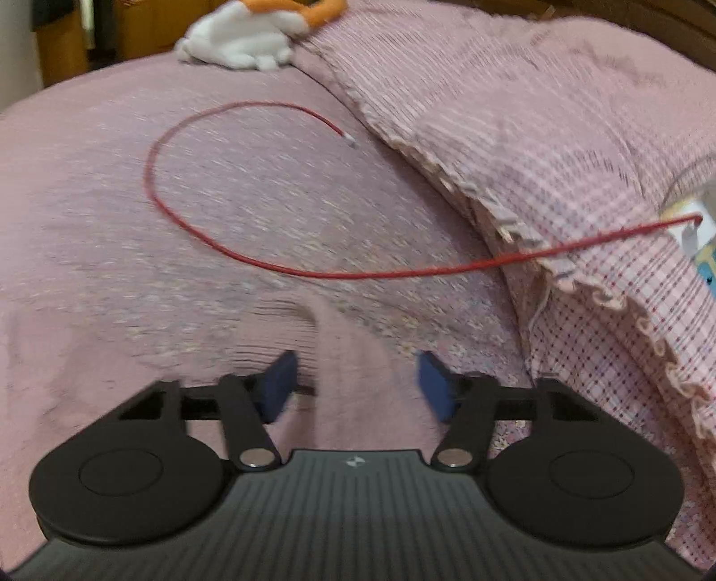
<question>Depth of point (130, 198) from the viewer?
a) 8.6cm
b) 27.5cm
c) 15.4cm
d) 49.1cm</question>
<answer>b</answer>
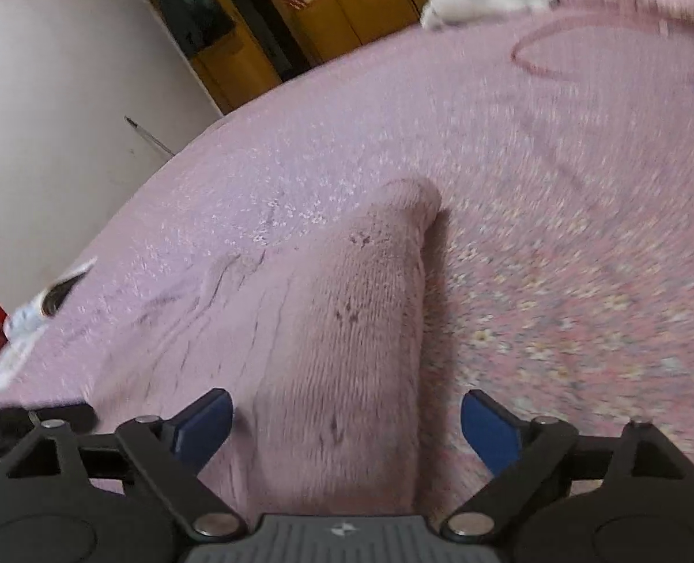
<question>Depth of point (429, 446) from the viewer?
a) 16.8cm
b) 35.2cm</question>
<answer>a</answer>
